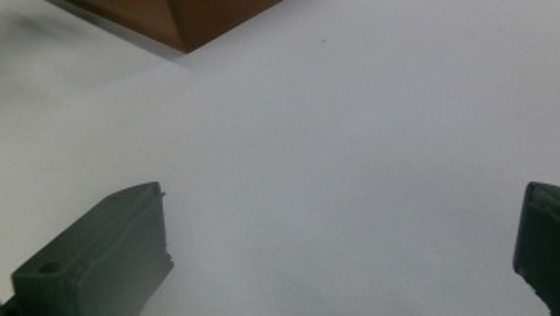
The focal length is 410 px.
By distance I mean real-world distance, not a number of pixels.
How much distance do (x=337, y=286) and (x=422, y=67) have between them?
0.482 feet

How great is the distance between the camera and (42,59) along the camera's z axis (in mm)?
328

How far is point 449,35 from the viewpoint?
0.834 ft

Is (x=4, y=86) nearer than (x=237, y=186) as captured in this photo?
No

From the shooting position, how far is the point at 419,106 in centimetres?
20.8

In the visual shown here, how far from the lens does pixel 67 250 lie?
2.71 inches

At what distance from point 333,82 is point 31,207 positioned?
0.169 metres

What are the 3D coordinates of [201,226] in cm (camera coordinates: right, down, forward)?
(-3.3, 2.9, 17.5)

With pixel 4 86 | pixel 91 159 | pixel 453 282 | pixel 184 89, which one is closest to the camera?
pixel 453 282

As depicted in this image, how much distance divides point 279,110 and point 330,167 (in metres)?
0.054

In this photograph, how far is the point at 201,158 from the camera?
0.208m

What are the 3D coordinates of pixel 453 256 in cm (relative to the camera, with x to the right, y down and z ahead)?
(6.2, 3.5, 14.3)

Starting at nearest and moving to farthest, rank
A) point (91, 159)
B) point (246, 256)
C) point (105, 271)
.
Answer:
1. point (105, 271)
2. point (246, 256)
3. point (91, 159)

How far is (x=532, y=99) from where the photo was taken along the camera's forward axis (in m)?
0.197

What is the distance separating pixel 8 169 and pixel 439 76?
0.241 metres

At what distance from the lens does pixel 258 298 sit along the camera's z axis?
14.5 cm

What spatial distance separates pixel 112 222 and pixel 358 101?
167 millimetres

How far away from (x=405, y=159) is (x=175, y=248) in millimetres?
106

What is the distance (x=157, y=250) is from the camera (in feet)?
0.291

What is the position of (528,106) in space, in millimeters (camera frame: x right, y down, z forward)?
(121, -25, 193)

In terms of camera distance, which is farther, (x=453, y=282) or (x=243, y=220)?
(x=243, y=220)

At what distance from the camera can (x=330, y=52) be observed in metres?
0.263

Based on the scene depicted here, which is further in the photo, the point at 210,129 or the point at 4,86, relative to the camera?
the point at 4,86
